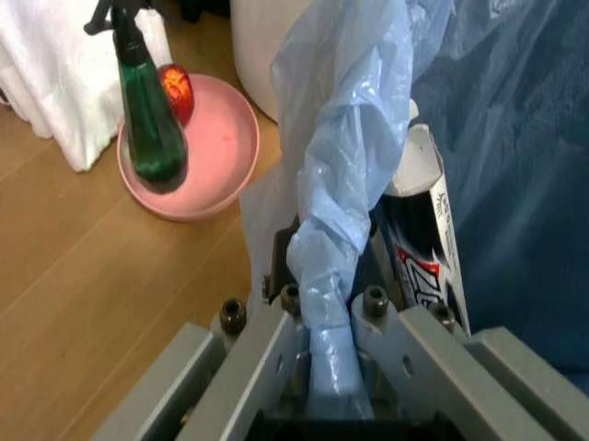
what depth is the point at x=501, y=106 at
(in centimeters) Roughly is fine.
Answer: 18
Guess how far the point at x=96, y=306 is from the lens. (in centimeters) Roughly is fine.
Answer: 37
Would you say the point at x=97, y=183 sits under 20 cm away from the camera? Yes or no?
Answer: no
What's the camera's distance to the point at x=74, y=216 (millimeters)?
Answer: 411
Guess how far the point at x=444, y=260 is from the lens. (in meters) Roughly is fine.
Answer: 0.16
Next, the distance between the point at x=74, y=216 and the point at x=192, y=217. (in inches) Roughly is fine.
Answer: 7
